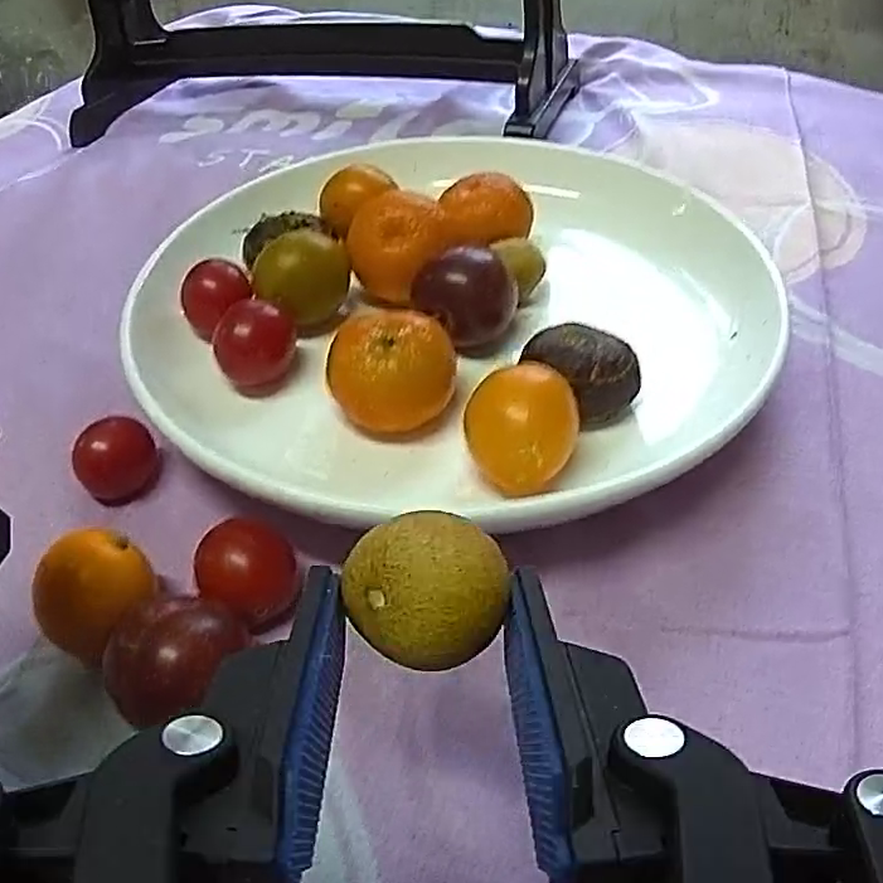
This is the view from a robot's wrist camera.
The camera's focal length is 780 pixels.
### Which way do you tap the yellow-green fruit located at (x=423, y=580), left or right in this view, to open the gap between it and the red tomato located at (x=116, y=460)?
Right

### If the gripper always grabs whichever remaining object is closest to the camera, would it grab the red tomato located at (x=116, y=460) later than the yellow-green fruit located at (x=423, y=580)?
Yes

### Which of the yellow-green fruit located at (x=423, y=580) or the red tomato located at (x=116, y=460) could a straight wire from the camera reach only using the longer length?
The red tomato

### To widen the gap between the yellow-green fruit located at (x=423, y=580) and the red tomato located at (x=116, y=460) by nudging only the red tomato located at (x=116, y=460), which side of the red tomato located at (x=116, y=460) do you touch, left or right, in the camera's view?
Right

